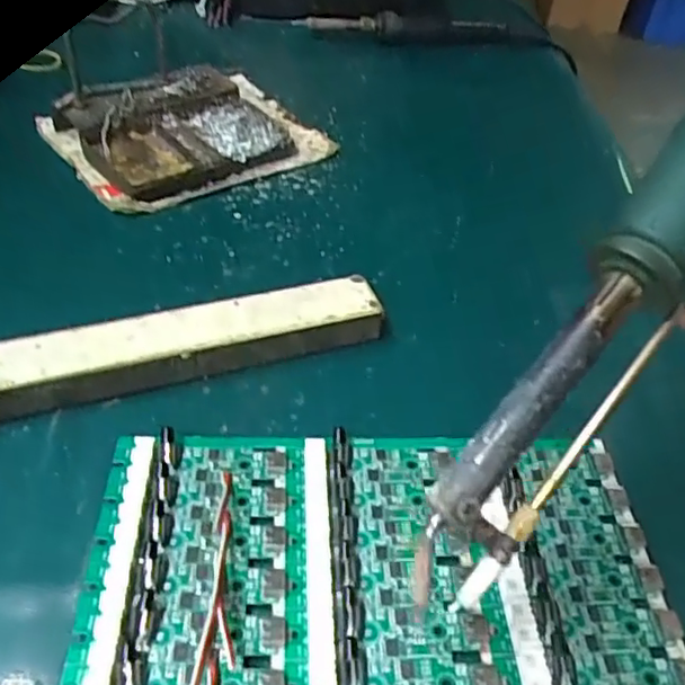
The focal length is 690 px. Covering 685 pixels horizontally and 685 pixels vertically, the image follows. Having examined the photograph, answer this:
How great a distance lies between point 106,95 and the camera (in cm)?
41.3

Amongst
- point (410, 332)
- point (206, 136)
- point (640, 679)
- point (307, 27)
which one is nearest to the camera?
point (640, 679)

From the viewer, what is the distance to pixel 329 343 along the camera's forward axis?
0.304 metres

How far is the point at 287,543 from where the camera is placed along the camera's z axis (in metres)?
0.234

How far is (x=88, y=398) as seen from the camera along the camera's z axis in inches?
10.77

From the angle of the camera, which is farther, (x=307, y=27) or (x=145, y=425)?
(x=307, y=27)

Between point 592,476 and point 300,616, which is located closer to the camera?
point 300,616

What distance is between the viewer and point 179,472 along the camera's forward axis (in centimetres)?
25.1

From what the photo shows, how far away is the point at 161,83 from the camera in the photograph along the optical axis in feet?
1.409

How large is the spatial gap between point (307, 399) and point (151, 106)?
0.769 feet

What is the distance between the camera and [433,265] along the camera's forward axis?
366 millimetres

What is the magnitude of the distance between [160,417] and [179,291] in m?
0.082

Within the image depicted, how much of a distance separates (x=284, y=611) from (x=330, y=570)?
0.063 feet

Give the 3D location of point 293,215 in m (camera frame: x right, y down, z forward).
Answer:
(-0.027, -0.070, 0.382)

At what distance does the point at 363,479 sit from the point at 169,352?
0.093m

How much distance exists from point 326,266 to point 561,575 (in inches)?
7.44

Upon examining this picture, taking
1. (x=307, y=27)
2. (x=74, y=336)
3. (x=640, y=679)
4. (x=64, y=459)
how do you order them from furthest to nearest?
1. (x=307, y=27)
2. (x=74, y=336)
3. (x=64, y=459)
4. (x=640, y=679)

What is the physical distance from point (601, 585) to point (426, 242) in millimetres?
203

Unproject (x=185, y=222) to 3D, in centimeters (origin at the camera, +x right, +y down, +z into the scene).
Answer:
(-8.5, -6.5, 37.1)

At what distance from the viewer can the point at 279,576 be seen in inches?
8.81

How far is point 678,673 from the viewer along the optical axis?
0.211 meters

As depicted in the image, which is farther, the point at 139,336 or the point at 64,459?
the point at 139,336

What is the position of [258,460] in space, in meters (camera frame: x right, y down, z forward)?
(-0.032, 0.044, 0.258)
